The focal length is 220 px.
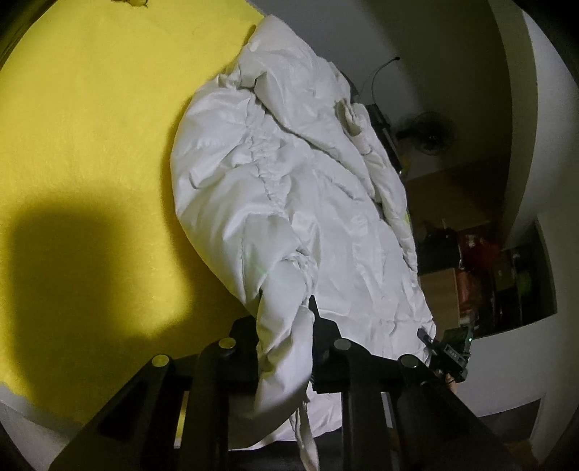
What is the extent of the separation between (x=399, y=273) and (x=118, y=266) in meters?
0.424

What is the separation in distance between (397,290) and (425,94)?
6.719ft

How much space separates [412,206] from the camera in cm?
222.4

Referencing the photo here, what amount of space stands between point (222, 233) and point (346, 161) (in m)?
0.214

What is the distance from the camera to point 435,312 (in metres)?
1.575

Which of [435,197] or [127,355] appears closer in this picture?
[127,355]

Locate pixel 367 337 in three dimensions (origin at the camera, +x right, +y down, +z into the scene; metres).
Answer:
(0.091, 0.108, 0.224)

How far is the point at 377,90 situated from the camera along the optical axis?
148.3cm

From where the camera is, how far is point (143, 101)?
0.359 ft

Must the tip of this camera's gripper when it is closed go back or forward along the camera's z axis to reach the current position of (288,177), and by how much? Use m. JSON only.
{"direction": "forward", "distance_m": 0.035}

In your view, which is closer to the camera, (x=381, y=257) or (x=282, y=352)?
(x=282, y=352)

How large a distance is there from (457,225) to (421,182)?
2.351ft

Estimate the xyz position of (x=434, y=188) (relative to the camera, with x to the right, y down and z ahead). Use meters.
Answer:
(1.710, -0.625, 2.115)

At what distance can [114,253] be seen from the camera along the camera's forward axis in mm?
89

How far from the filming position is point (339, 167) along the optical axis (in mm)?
246

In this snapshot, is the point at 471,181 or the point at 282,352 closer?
the point at 282,352

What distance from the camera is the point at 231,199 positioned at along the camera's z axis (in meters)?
0.108

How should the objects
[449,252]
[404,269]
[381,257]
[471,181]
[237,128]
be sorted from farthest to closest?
[471,181], [449,252], [404,269], [381,257], [237,128]

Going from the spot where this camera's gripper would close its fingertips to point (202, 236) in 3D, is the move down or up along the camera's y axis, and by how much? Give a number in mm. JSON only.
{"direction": "up", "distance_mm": 37}

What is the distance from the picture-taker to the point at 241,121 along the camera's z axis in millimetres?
139

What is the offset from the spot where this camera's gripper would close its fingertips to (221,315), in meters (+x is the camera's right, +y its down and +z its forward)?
(-0.043, 0.013, 0.004)

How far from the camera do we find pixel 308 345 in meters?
0.077

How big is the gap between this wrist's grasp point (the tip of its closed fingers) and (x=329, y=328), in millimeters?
43

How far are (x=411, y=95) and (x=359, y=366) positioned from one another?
222.5 centimetres

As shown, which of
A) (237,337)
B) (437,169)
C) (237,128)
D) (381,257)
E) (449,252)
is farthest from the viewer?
(437,169)

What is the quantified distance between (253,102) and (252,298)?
156 mm

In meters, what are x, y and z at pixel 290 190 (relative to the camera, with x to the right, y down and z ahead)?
(0.002, -0.038, 0.163)
